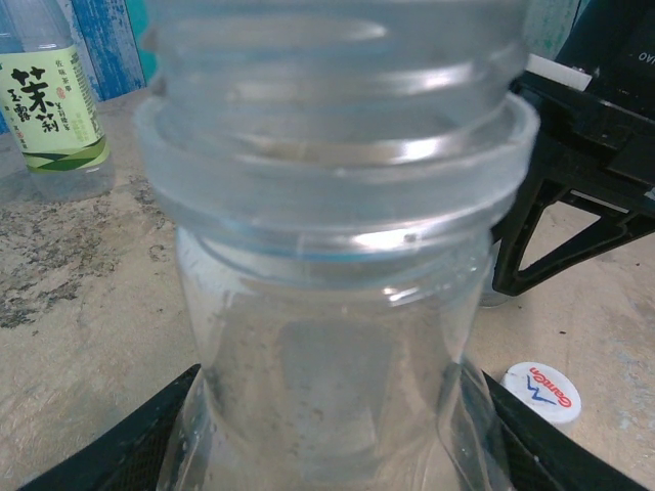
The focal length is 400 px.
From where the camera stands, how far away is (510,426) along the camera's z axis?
0.064 meters

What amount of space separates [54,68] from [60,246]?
0.424ft

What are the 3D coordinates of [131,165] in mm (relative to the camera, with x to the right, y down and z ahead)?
(-202, -83, 406)

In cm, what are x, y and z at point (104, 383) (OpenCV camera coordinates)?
(-10.8, 6.6, 19.0)

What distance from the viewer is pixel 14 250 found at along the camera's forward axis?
28.2 cm

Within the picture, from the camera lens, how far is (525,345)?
0.687 feet

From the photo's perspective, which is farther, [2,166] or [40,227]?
[2,166]

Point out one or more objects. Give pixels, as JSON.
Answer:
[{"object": "plain clear bottle", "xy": [328, 307]}]

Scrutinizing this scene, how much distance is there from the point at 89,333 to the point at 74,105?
0.191m

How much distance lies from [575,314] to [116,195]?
1.186ft

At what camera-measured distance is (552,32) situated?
0.531 meters

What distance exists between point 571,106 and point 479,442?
133mm

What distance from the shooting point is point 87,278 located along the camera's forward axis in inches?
10.06

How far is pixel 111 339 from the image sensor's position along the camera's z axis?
0.700ft

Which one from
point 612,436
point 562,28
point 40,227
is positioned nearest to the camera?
point 612,436

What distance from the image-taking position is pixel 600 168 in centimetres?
15.4

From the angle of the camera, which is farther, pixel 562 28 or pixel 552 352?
pixel 562 28

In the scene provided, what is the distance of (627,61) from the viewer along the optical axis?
158 millimetres
